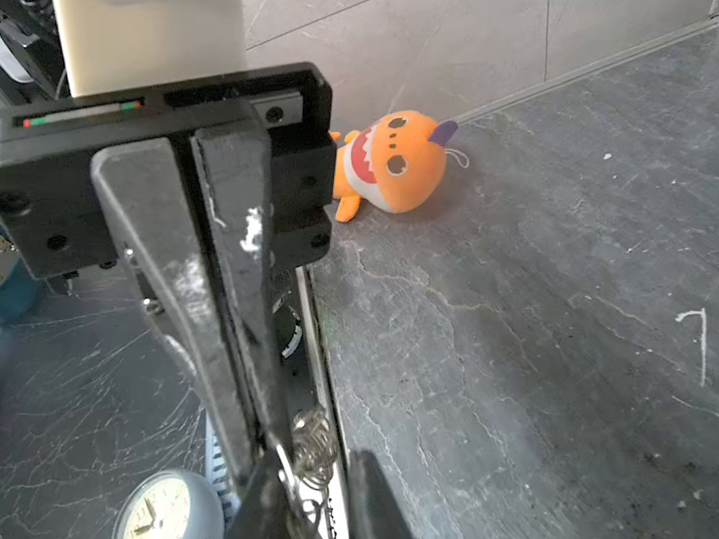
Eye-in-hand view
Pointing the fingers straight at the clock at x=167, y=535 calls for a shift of 12 cm left and 29 cm down.
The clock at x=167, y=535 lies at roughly 36 cm from the camera.
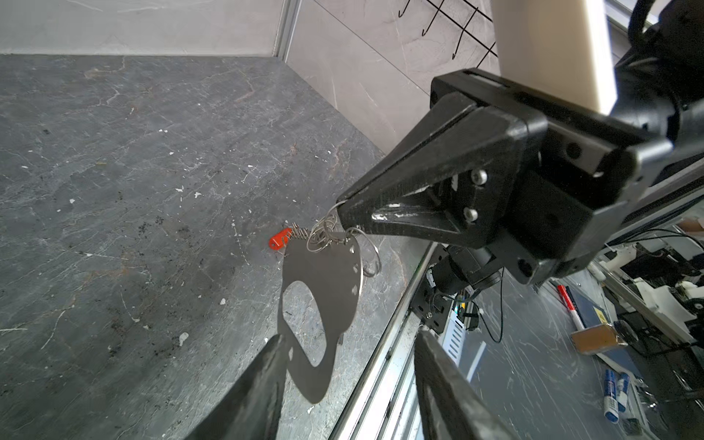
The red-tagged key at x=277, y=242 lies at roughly 40 cm from the camera.
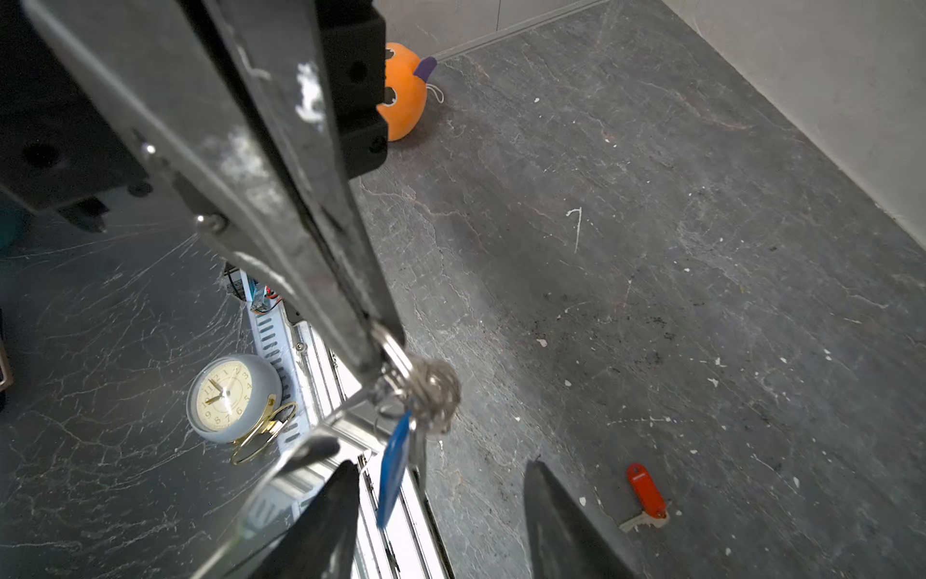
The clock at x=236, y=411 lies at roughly 34 cm from the camera.
